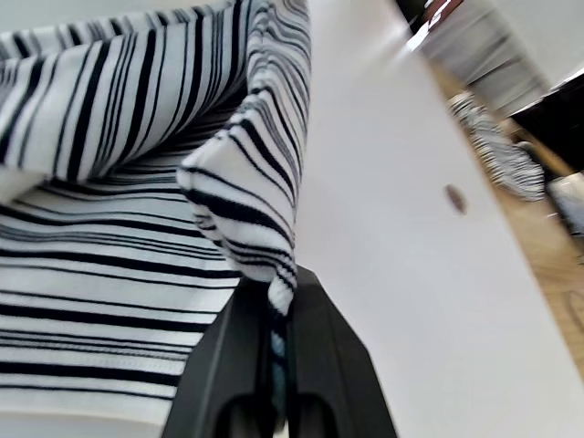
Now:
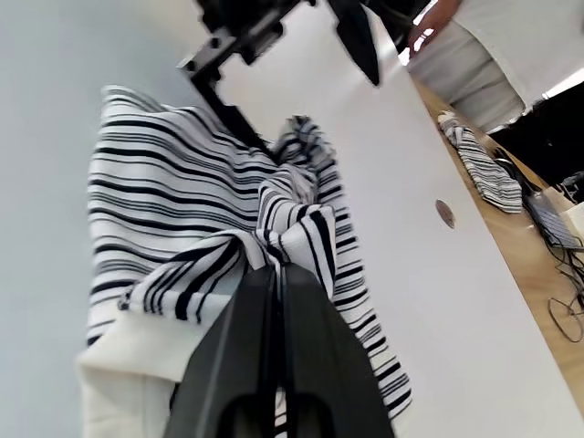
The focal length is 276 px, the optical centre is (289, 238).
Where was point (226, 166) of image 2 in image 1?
moved
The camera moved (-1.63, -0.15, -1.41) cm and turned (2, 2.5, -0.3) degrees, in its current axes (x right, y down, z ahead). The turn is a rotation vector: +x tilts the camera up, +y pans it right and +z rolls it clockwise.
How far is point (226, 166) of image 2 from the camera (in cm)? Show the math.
In image 1: it moved, so can't triangulate
Depth ≈ 19.2 cm
